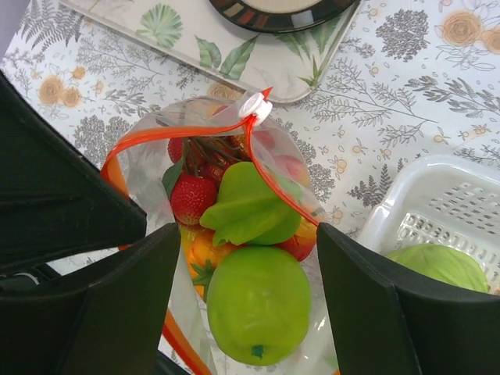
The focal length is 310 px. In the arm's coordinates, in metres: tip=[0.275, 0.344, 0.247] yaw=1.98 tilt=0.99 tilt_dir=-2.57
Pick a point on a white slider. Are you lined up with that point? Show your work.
White slider: pixel (255, 105)
Spot straight below the gripper: (263, 228)
Offset right in the picture ~ 0.006 m (measured in the arm's xy plane; from this camera angle, the point appears left of the landing spot)
Offset up in the picture ~ 0.061 m
Picture right, in the arm's axes = (cos(yaw), sin(yaw)) = (cos(1.98), sin(1.98)) = (-0.398, 0.917)
Picture up, in the arm's axes = (-sin(yaw), cos(yaw)) = (-0.917, -0.398)
Move = offset right * picture right + offset up * picture up = 0.006 * (-0.398, 0.917) + 0.061 * (-0.917, -0.398) = (-0.058, -0.019) m
Goal = tip + move = (0.275, 0.344) + (-0.058, -0.019) = (0.217, 0.325) m
Distance to move = sqrt((-0.058)**2 + (-0.019)**2) = 0.061 m
Lined up (within 0.02 m)? 0.061 >= 0.02, so no
